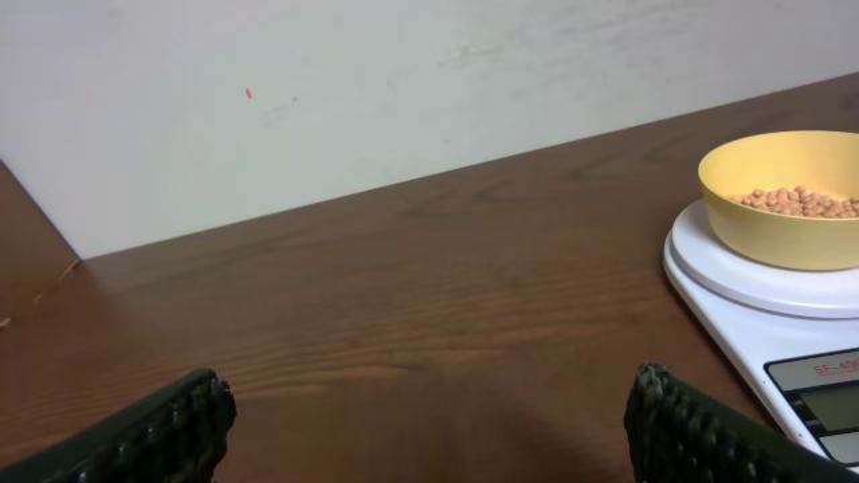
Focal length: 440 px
- What's the along-axis gap between the gripper tips and the bowl at (x=810, y=158)? Use a full sentence.
- Along where the gripper points, the separation between its tips and the bowl at (x=810, y=158) is 9.0 in.
- left or right of the jaws: the bowl at (x=810, y=158)
Use a full sentence.
- In the photo, the bowl at (x=810, y=158) is found to the right of the gripper.
